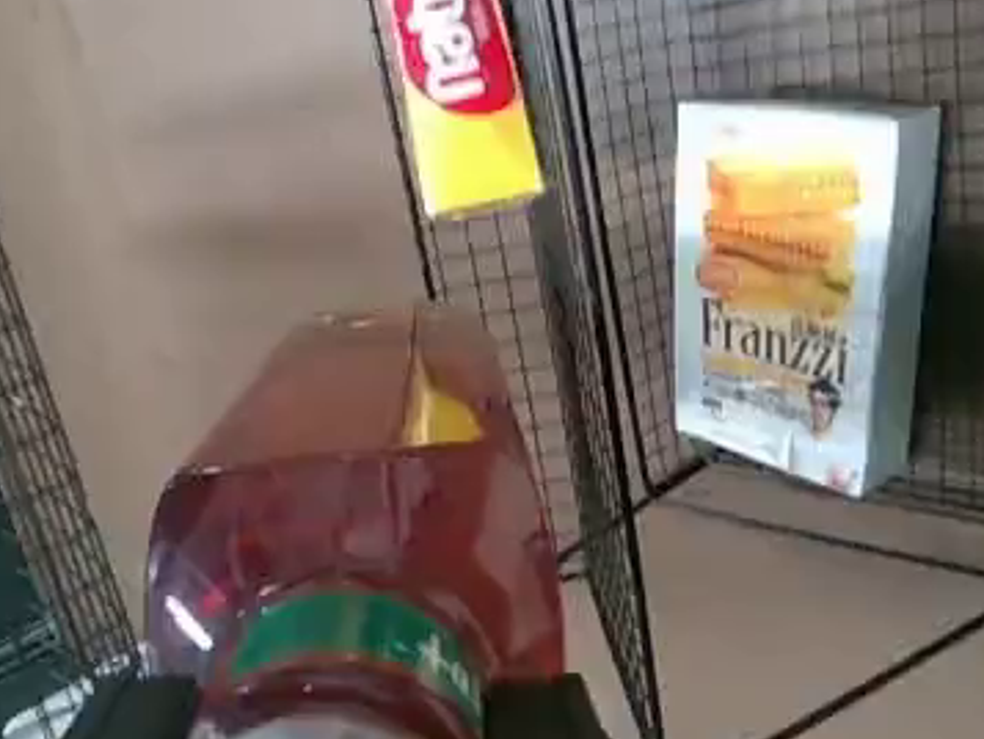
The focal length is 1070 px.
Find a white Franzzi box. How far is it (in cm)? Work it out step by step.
Pixel: (803, 197)
Opposite edges: (795, 476), (809, 107)
Size in the image = √((809 - 795)² + (476 - 107)²) = 369 px
True size ≈ 15.8 cm
Depth = focal length × true size / size in the image = 1070 × 15.8 / 369 = 45.8 cm
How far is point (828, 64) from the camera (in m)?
0.442
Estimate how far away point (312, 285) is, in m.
0.801
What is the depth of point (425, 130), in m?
0.308
